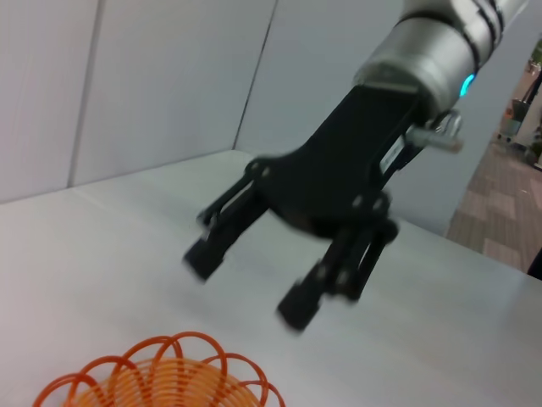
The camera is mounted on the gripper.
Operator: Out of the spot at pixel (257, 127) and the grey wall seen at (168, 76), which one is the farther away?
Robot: the spot at pixel (257, 127)
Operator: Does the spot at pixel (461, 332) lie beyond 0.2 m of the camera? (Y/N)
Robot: Y
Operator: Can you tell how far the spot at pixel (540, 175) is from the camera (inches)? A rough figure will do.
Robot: 195 in
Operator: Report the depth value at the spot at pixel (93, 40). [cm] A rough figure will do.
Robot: 50 cm
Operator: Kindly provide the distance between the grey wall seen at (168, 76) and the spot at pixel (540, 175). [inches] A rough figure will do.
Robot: 201 in
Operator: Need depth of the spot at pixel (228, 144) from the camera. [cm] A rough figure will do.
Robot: 86 cm
